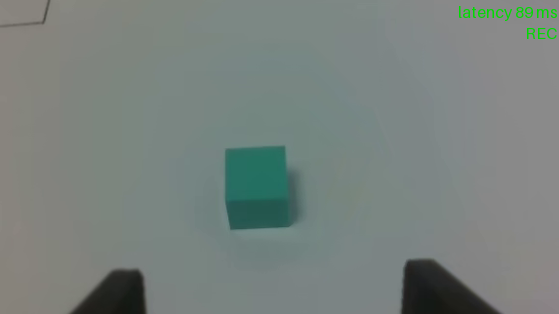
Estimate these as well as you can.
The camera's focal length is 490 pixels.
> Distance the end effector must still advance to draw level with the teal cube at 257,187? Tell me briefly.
Estimated 20.6 centimetres.
